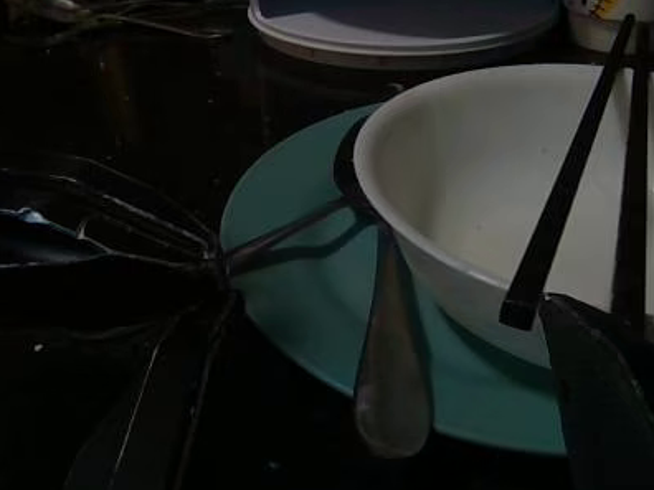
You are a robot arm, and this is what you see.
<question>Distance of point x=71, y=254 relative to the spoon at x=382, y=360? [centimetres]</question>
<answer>About 10.4 centimeters, straight-line.</answer>
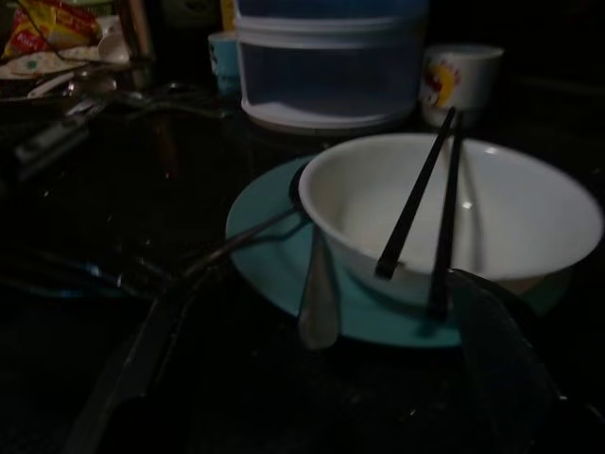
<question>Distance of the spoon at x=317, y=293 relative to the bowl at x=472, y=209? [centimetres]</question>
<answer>About 13.1 centimeters, straight-line.</answer>
